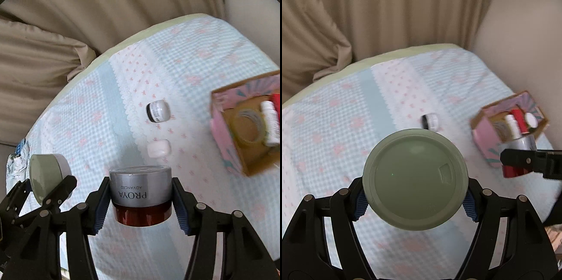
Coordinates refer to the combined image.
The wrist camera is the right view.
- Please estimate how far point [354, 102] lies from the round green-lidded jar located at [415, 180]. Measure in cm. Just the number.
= 42.1
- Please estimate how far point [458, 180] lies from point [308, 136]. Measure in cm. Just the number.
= 47.5
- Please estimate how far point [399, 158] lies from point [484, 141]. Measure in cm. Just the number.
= 34.2
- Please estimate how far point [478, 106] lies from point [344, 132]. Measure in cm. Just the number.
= 45.3
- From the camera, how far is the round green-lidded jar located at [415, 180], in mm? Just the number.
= 78
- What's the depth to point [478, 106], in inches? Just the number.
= 17.0
